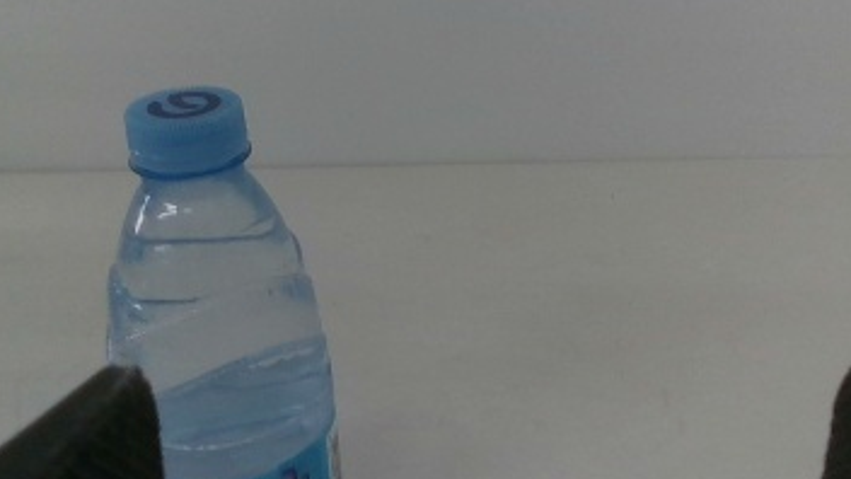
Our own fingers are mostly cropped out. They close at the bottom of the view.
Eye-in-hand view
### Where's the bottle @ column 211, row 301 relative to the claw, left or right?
For the bottle @ column 211, row 301, it's left.

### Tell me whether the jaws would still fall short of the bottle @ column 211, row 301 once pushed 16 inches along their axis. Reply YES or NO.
NO

